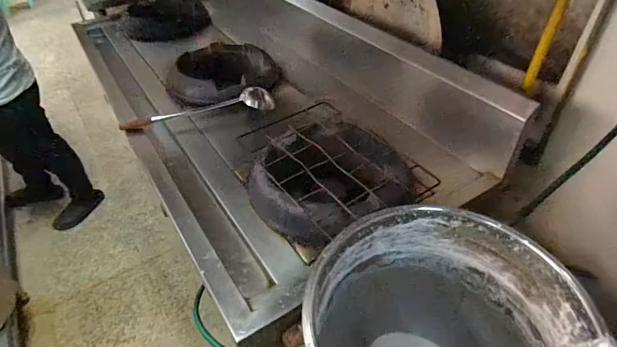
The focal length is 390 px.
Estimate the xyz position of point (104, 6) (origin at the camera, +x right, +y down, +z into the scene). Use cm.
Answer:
(-113.6, -92.8, 216.1)

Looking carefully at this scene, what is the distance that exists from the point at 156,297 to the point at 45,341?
0.452 meters

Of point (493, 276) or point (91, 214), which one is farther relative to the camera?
point (91, 214)

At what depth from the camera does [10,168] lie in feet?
7.099

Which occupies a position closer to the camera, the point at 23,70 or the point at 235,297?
the point at 235,297

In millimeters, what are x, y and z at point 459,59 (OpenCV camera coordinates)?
(516, -388, 1323)

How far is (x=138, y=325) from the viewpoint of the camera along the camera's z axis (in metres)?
1.604

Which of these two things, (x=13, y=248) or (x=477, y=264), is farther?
(x=13, y=248)

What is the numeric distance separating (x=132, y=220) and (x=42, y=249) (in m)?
0.409

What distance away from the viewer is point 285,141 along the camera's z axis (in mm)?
1093

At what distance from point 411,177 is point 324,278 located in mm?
513

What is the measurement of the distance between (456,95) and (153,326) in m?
1.443

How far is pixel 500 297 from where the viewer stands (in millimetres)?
645

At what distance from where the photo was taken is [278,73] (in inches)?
57.62

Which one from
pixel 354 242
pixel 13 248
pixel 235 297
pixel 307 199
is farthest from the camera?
pixel 13 248

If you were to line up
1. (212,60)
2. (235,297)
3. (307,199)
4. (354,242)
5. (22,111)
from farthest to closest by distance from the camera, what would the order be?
1. (22,111)
2. (212,60)
3. (307,199)
4. (235,297)
5. (354,242)

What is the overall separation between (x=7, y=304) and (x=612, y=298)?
1.961m

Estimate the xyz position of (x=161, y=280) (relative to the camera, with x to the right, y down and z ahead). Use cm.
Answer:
(-66.8, 48.6, 175.9)

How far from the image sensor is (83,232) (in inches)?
76.76

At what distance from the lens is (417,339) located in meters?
0.732

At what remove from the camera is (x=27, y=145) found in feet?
5.884

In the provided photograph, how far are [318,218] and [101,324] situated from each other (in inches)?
49.69

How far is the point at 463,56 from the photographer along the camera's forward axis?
1320mm
